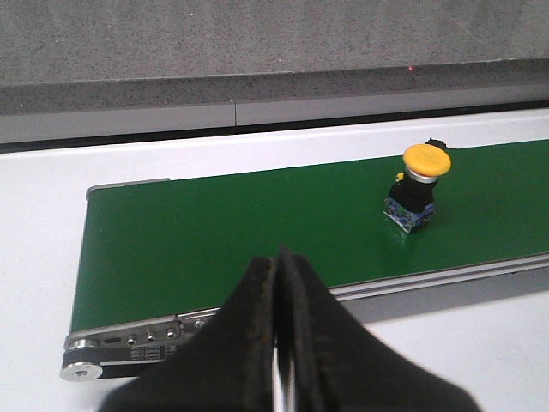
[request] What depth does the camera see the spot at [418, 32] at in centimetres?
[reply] 63.3 cm
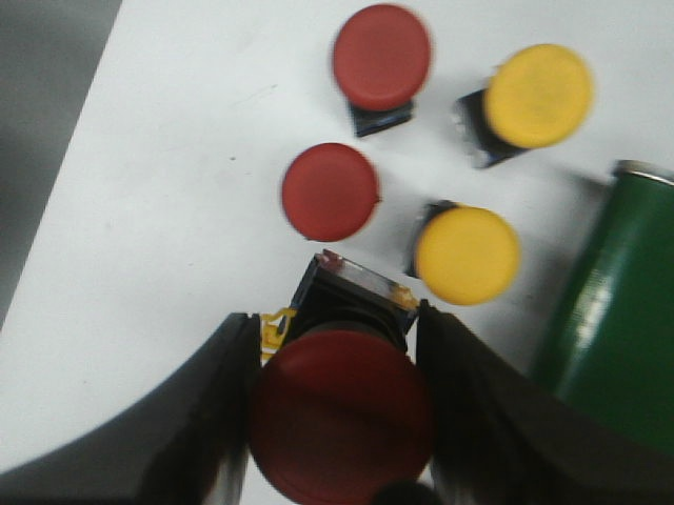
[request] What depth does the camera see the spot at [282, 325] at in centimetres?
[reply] 17.6 cm
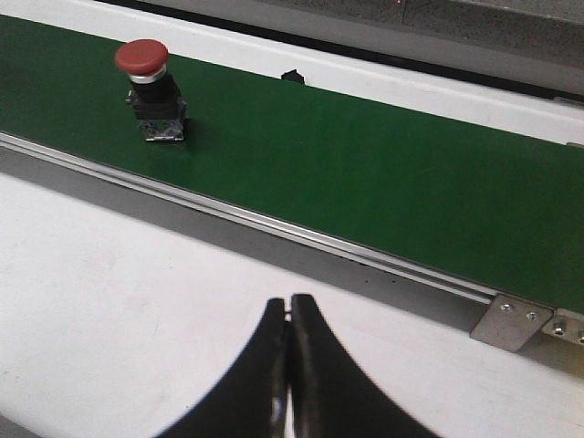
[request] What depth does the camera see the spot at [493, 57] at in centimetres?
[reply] 48.6 cm
